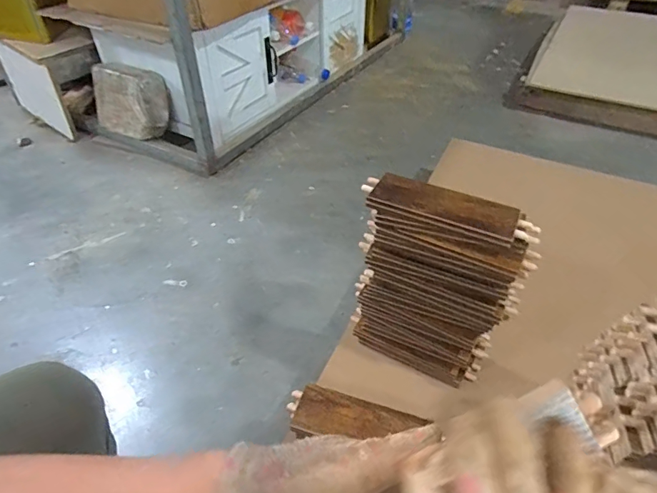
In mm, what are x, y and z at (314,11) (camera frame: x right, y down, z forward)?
(-48, -804, 1486)

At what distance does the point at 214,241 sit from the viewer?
3.666ft

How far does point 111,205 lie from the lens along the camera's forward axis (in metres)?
1.204

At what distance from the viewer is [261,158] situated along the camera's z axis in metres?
1.391

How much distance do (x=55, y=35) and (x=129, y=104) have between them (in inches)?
12.24

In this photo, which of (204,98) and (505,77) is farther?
(505,77)

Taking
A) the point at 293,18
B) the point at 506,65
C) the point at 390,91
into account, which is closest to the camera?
the point at 293,18

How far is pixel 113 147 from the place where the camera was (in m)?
1.413

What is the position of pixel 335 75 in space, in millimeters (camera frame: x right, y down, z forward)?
(27, -673, 1711)

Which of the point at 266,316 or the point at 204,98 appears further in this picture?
the point at 204,98

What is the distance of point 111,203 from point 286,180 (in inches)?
19.42

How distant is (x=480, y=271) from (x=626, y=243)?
539 millimetres

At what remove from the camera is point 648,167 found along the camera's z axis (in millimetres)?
1352

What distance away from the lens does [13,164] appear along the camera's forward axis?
4.526 ft

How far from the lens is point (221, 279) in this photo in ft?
3.356

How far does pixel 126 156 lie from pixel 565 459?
146.3 cm

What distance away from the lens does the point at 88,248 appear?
1091mm

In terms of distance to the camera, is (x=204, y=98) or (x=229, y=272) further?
(x=204, y=98)

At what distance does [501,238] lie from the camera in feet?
1.597

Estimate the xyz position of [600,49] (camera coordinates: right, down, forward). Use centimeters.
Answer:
(118.6, -85.9, 189.8)

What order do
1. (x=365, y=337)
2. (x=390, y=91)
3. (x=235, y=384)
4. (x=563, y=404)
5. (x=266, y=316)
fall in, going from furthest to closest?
1. (x=390, y=91)
2. (x=266, y=316)
3. (x=235, y=384)
4. (x=365, y=337)
5. (x=563, y=404)

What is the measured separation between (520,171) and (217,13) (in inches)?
34.11

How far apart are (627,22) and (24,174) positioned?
235.4cm
